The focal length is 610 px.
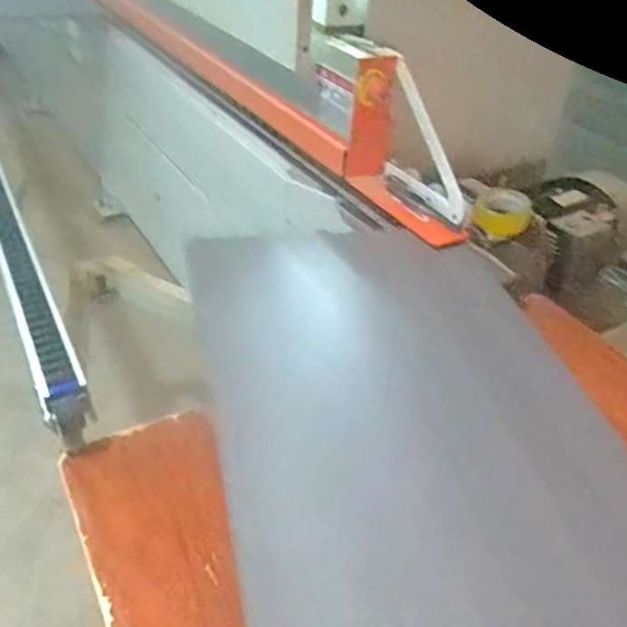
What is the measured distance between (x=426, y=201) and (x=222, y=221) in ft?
3.387

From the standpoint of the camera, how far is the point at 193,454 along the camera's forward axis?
681mm

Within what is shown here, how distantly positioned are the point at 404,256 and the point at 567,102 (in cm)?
80.6

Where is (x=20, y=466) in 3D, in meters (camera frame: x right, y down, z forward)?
(-0.707, 0.369, 1.518)

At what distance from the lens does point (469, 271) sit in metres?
0.895

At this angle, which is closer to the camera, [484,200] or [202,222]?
[484,200]

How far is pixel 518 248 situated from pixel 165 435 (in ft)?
2.362

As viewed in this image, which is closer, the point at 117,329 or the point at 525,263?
the point at 525,263

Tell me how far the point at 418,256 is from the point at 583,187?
0.512 m

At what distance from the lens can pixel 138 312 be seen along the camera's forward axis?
162.7 centimetres

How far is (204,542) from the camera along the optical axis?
61.4 centimetres

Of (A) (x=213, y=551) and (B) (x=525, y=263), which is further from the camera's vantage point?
(B) (x=525, y=263)

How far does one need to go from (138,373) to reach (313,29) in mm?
1056

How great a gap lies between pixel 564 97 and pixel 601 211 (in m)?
0.376

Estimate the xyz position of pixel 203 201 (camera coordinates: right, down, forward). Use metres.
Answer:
(-0.338, -0.345, 1.901)

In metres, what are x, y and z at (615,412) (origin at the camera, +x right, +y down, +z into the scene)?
(0.441, 0.144, 0.874)

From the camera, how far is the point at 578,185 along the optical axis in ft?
4.062

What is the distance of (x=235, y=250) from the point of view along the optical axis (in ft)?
2.840

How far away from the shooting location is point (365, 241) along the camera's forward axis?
38.76 inches

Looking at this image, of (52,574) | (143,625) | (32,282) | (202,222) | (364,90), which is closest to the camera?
(143,625)

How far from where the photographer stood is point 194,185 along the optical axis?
188.4cm

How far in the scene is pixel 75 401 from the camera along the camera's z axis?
70.4cm

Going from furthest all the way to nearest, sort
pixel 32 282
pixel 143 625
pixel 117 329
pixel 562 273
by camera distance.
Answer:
pixel 117 329
pixel 562 273
pixel 32 282
pixel 143 625
